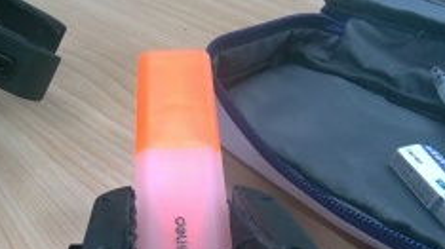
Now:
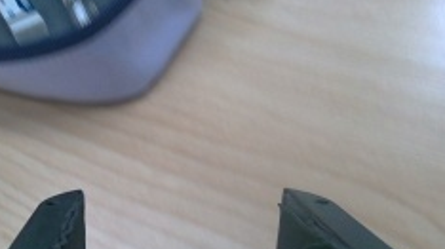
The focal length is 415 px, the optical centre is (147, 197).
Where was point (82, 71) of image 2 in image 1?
out of view
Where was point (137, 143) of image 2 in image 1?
out of view
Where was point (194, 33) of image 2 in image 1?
out of view
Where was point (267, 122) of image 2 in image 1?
out of view
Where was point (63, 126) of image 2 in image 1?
out of view
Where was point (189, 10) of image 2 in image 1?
out of view
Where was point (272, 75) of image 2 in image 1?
out of view
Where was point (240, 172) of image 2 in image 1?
out of view
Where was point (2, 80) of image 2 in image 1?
out of view
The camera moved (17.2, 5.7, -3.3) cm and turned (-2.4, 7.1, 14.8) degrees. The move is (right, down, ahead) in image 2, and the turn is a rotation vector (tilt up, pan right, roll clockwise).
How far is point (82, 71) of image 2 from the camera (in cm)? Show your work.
Match in image 1: out of view, so can't triangulate
Depth ≈ 17.3 cm
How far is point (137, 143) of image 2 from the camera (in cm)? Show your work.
Match in image 1: out of view, so can't triangulate
Depth ≈ 17.5 cm
